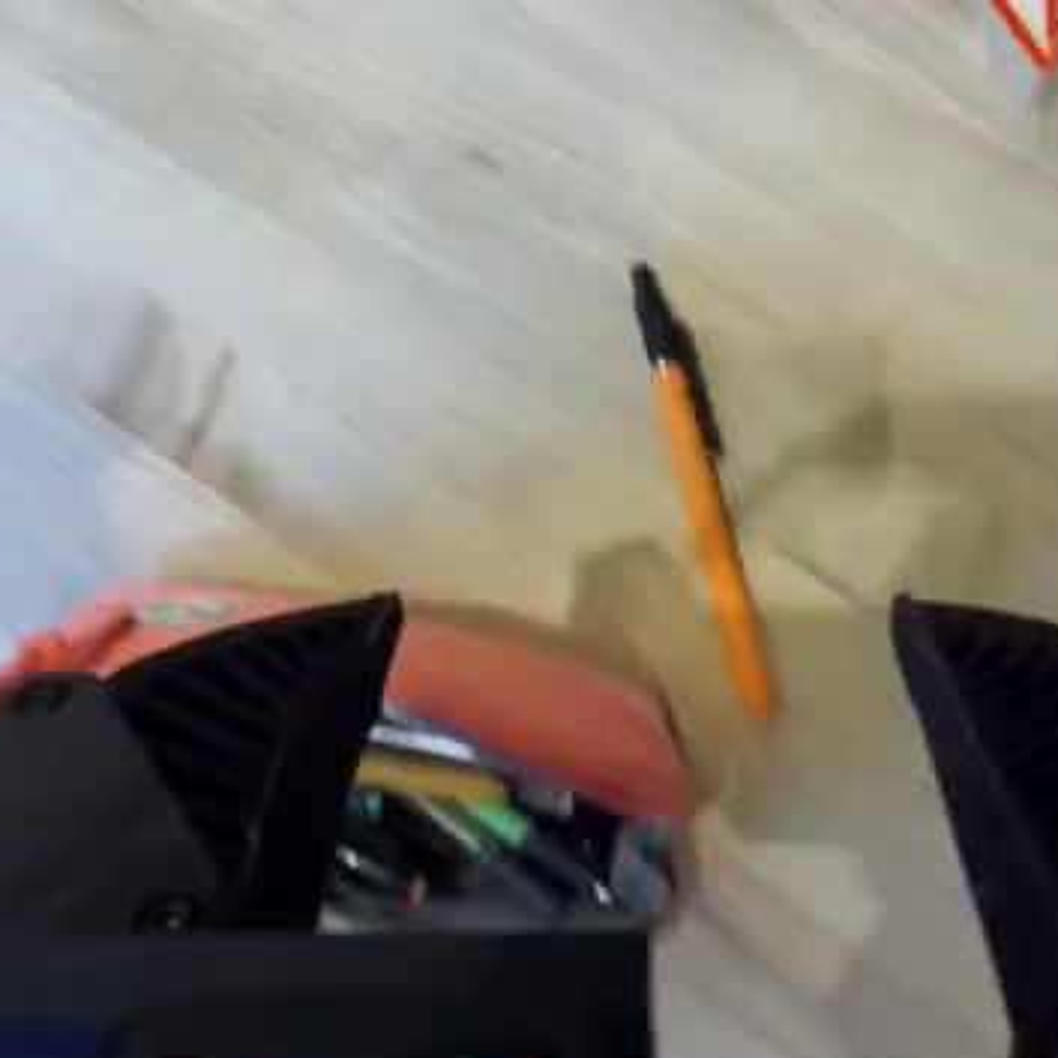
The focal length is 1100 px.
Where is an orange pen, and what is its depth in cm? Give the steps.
Location: (696, 493)
Edge pixels: (654, 277), (756, 718)
Size in the image = √((756 − 654)² + (718 − 277)²) = 453 px
Real size ≈ 14.3 cm
Distance from the camera = focal length × real size / size in the image = 1100 × 14.3 / 453 = 34.7 cm
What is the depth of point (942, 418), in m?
0.337
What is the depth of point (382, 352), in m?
0.375
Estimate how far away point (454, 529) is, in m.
0.370
